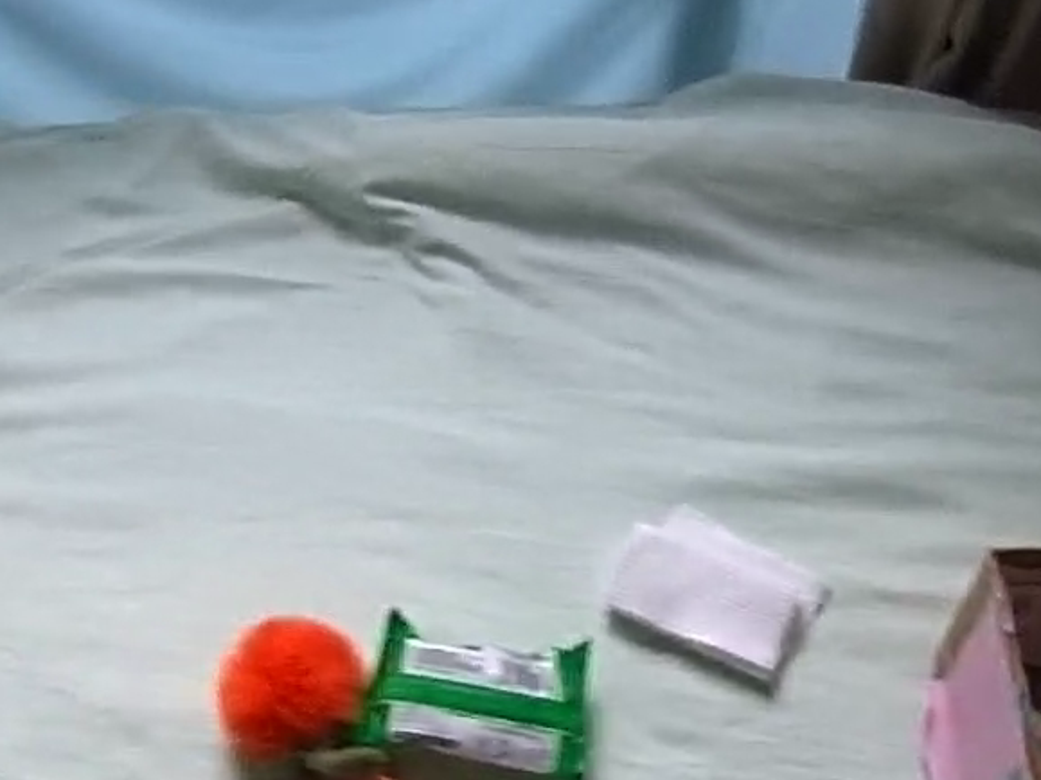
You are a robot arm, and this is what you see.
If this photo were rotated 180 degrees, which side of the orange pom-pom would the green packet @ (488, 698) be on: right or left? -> left
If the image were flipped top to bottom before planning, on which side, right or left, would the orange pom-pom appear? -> left
